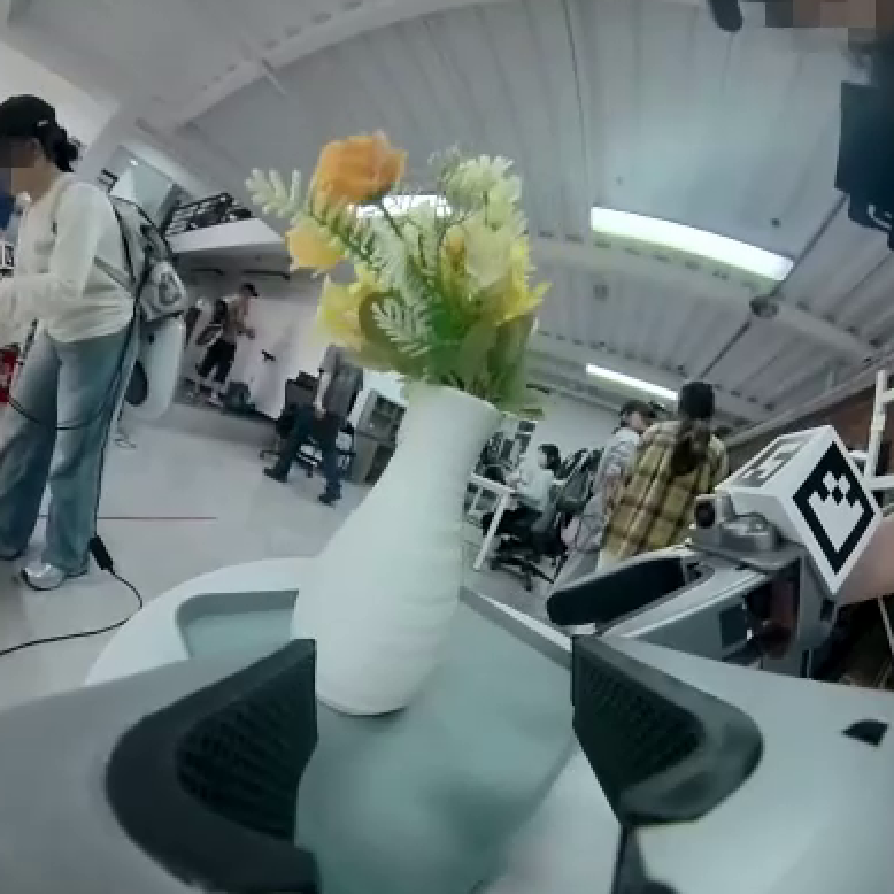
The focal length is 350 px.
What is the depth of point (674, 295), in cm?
257.7
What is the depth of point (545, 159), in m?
1.801
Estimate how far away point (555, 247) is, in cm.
261.4
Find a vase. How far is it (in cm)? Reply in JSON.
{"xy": [382, 591], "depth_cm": 17.4}
